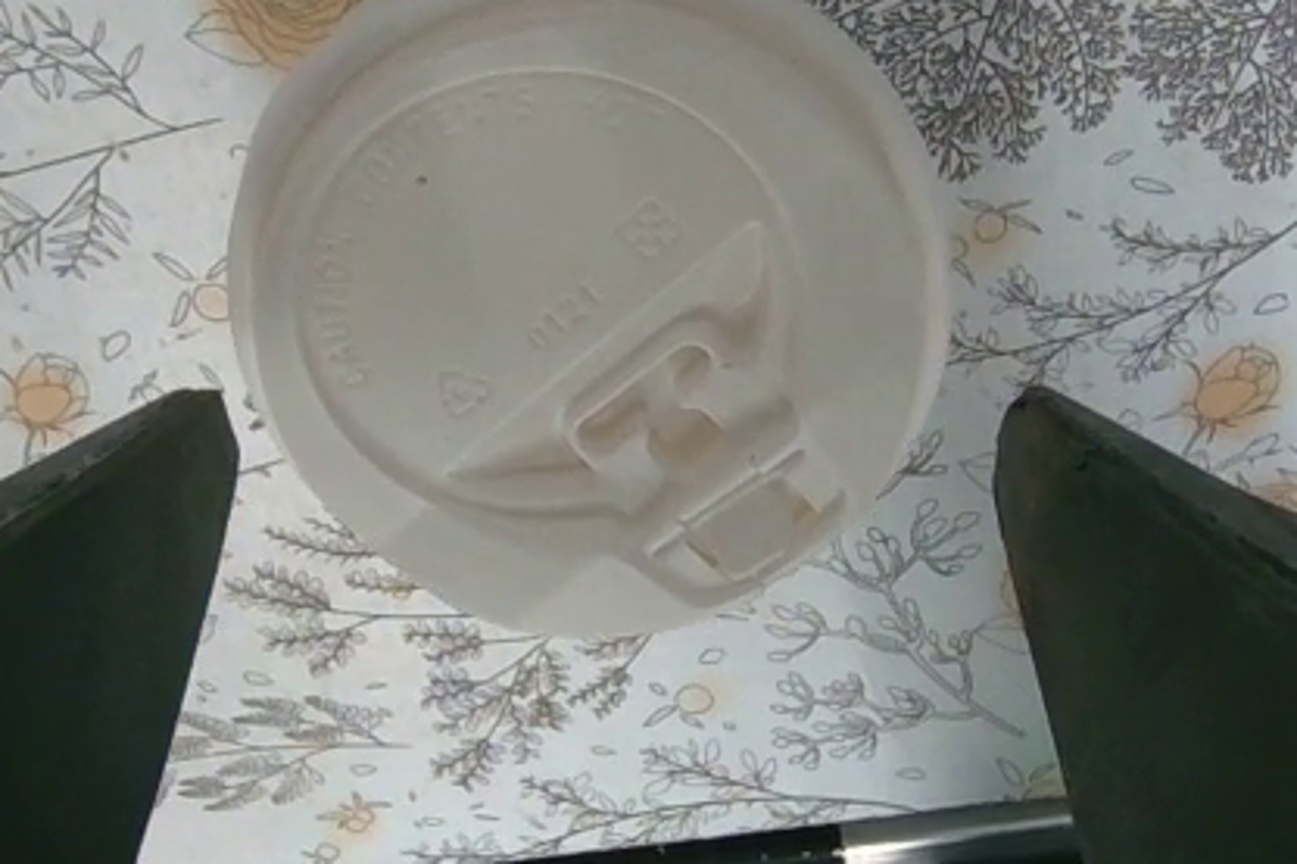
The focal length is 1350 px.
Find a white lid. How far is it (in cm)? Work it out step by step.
Location: (587, 251)
Opposite edges: (343, 28), (839, 524)
Apparent span = √((839 - 343)² + (524 - 28)²) = 701 px
Actual span ≈ 8.5 cm
Distance from the camera = focal length × actual span / apparent span = 1350 × 8.5 / 701 = 16.4 cm
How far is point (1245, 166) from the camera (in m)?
0.27
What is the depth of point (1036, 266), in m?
0.28
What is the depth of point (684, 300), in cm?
15.7
